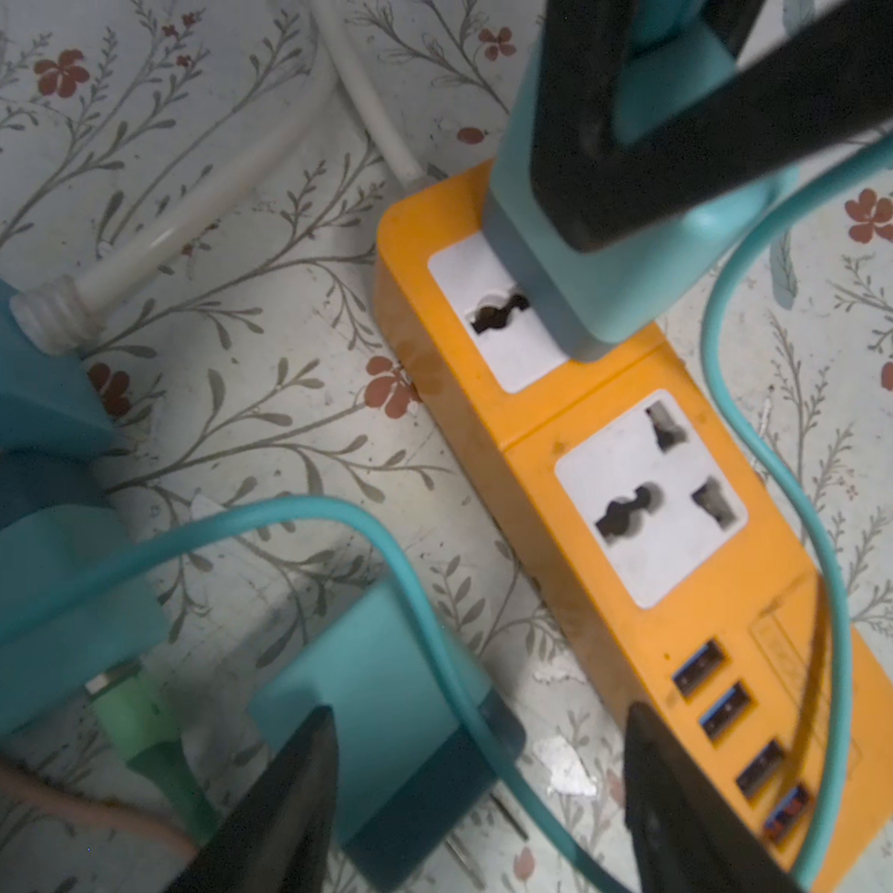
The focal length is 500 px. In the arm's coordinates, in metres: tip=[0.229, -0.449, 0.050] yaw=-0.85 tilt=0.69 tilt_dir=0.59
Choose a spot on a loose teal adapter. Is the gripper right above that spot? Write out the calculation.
Loose teal adapter: at (361, 679)
Where the gripper would land: (476, 721)
Offset right in the image ≈ -0.024 m
Offset up in the image ≈ 0.008 m
Image right, in the arm's axes = (cos(yaw), sin(yaw)) = (cos(-0.85), sin(-0.85)) = (0.660, -0.751)
Image up, in the arm's axes = (-sin(yaw), cos(yaw)) = (0.751, 0.660)
Move = offset right × image right + offset up × image up = -0.024 × (0.660, -0.751) + 0.008 × (0.751, 0.660) = (-0.010, 0.023) m
New position = tip + move = (0.229, -0.449) + (-0.010, 0.023) = (0.219, -0.426) m
Length of the move = √((-0.010)² + 0.023²) = 0.025 m
Lined up (within 0.02 m)? 0.025 ≥ 0.02, so no
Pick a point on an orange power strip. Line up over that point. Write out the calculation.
Orange power strip: at (543, 455)
Where the gripper would land: (476, 721)
Offset right in the image ≈ 0.013 m
Offset up in the image ≈ 0.050 m
Image right, in the arm's axes = (cos(yaw), sin(yaw)) = (cos(-0.85), sin(-0.85)) = (0.660, -0.751)
Image up, in the arm's axes = (-sin(yaw), cos(yaw)) = (0.751, 0.660)
Move = offset right × image right + offset up × image up = 0.013 × (0.660, -0.751) + 0.050 × (0.751, 0.660) = (0.046, 0.023) m
New position = tip + move = (0.229, -0.449) + (0.046, 0.023) = (0.275, -0.426) m
Length of the move = √(0.046² + 0.023²) = 0.051 m
Lined up to begin with (within 0.02 m)? 0.051 ≥ 0.02, so no
